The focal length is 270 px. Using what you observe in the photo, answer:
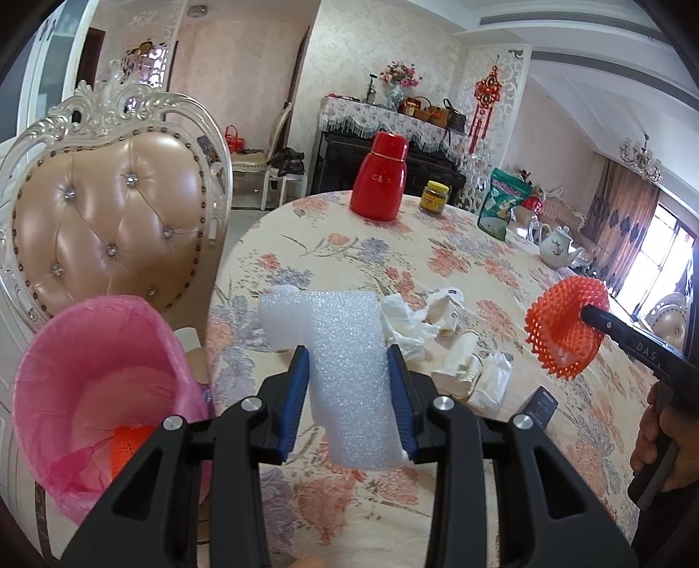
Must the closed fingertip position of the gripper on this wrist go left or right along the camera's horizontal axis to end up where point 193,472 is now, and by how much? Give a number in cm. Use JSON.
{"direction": "left", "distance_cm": 4.5}

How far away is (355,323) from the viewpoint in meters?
0.130

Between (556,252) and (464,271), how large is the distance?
550 millimetres

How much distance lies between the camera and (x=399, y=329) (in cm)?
30.1

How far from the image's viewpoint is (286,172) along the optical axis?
2.199m

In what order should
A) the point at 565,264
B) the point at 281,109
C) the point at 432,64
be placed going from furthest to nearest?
the point at 281,109
the point at 432,64
the point at 565,264

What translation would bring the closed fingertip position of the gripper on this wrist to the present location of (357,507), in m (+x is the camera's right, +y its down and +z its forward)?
(0.008, 0.146, 0.037)

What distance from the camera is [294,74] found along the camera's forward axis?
275.2cm

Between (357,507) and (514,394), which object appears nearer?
(357,507)

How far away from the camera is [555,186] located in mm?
3536

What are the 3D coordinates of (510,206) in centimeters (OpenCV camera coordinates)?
(58.4, -29.1, 81.0)

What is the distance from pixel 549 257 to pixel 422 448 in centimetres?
104.9

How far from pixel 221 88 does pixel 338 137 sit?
2282 millimetres

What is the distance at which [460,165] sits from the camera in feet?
8.457

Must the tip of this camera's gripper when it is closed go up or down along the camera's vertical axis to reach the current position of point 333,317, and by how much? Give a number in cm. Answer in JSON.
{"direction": "up", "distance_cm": 2.0}

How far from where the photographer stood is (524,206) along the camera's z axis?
121.48 inches

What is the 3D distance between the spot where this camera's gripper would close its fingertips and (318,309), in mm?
28

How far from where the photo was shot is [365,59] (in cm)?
198.1

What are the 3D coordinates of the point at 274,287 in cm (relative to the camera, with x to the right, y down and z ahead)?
(-10.6, 0.0, 38.0)

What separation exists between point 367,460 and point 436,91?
3.306 metres

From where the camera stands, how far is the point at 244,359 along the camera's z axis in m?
0.270

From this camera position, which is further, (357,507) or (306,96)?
(306,96)

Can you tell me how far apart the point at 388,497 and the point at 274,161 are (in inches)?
100.77

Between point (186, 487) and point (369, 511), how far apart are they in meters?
0.188

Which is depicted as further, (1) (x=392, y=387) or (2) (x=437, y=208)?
(2) (x=437, y=208)

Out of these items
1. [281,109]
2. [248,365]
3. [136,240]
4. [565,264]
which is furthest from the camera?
[281,109]

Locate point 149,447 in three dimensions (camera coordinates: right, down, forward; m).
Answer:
(-0.057, 0.046, 0.051)
